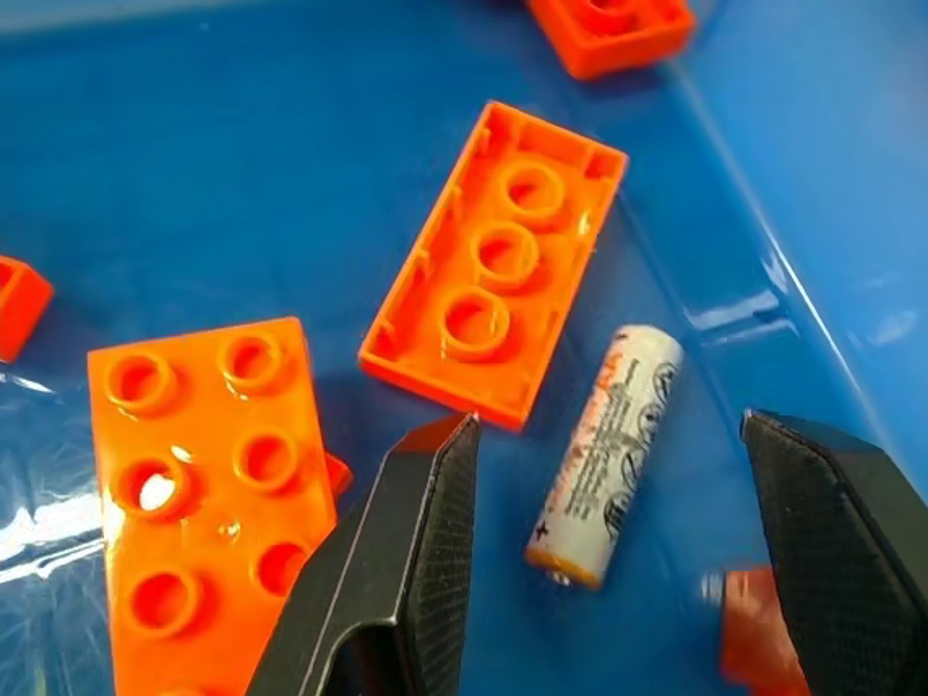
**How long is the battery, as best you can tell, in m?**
0.051

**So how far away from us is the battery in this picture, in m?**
0.115

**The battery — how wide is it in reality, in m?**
0.014

